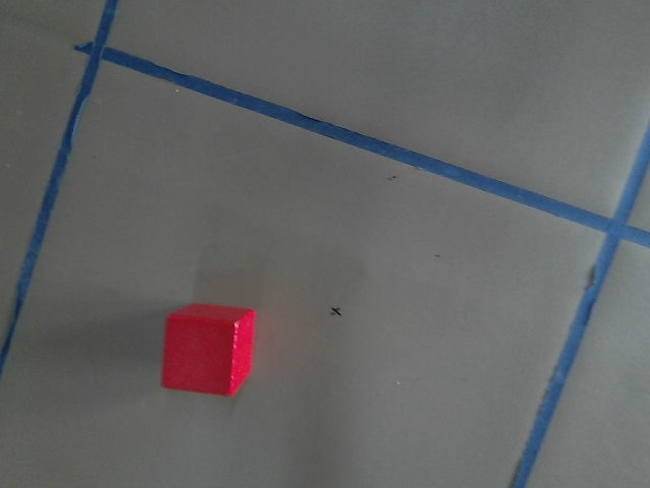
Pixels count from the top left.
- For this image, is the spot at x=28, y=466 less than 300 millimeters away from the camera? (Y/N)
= N
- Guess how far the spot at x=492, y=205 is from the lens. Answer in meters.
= 0.336
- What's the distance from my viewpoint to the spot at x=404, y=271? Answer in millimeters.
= 343
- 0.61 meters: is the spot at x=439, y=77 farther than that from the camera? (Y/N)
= N
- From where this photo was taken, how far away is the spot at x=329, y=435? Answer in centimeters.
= 35.4
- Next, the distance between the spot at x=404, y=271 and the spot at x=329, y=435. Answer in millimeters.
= 136
